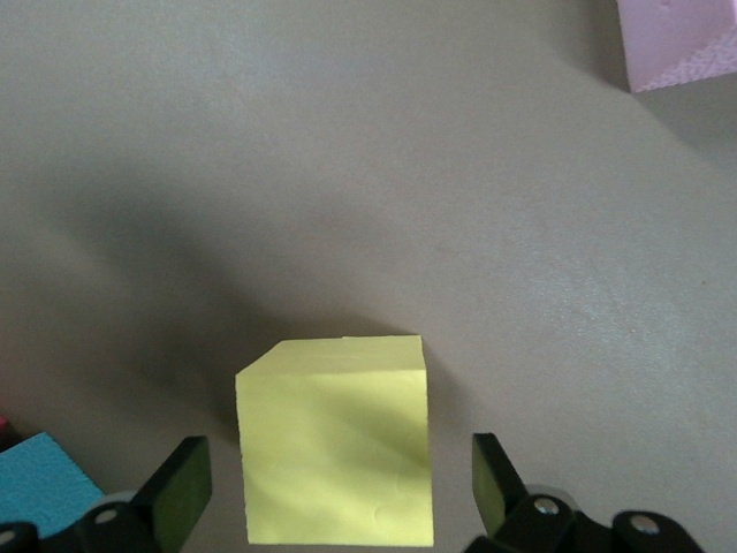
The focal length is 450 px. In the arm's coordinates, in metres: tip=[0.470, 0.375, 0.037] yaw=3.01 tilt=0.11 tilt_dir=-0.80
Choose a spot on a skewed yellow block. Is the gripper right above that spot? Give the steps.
Skewed yellow block: pixel (336, 441)
Spot straight below the gripper: (341, 440)
Gap right in the picture ≈ 0.001 m
Gap up in the picture ≈ 0.007 m
Picture right, in the arm's axes = (cos(yaw), sin(yaw)) = (cos(3.01), sin(3.01)) = (-0.991, 0.131)
Picture up, in the arm's axes = (-sin(yaw), cos(yaw)) = (-0.131, -0.991)
Move = gap right × picture right + gap up × picture up = 0.001 × (-0.991, 0.131) + 0.007 × (-0.131, -0.991) = (-0.002, -0.007) m
Goal = tip + move = (0.470, 0.375) + (-0.002, -0.007) = (0.468, 0.368) m
Distance to move = √((-0.002)² + (-0.007)²) = 0.007 m
Lined up (within 0.02 m)? 0.007 < 0.02, so yes
